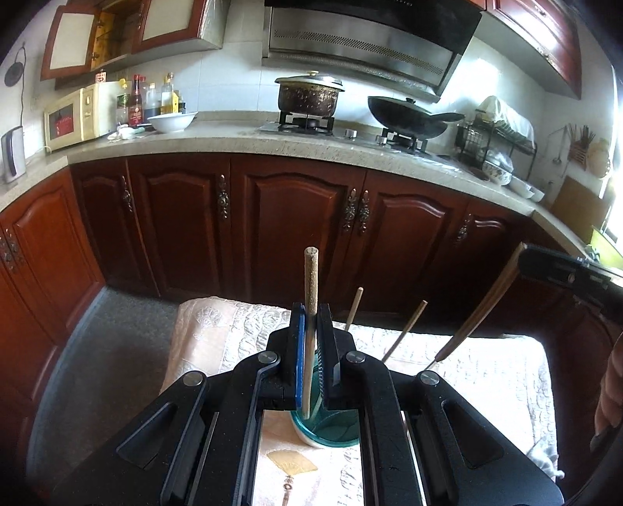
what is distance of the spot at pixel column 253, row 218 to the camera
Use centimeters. 76.3
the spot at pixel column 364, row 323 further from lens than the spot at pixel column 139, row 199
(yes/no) Yes
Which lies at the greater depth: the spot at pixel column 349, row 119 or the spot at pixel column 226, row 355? spot at pixel column 349, row 119
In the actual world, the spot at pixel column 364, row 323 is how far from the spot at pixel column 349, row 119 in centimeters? 99.7
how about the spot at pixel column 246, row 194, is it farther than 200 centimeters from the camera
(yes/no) No
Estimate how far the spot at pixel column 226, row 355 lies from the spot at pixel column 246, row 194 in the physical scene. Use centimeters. 50.0
